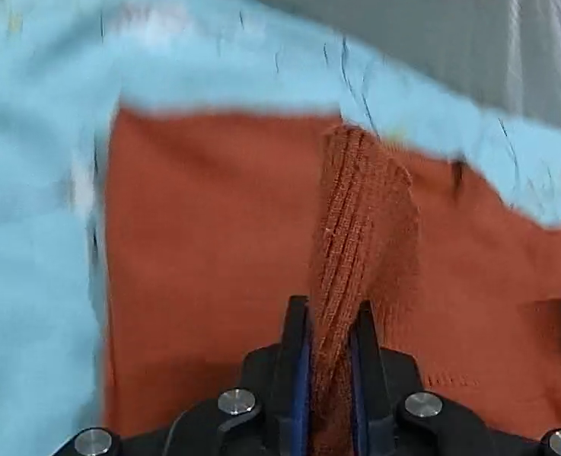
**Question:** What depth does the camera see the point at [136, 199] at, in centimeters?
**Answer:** Approx. 24.8 centimeters

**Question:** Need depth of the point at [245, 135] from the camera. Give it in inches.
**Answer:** Approx. 12.6 inches

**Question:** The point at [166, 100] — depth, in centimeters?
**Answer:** Approx. 33.2 centimeters

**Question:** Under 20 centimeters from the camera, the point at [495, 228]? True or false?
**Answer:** False

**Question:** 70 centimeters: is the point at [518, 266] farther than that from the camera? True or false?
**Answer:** False

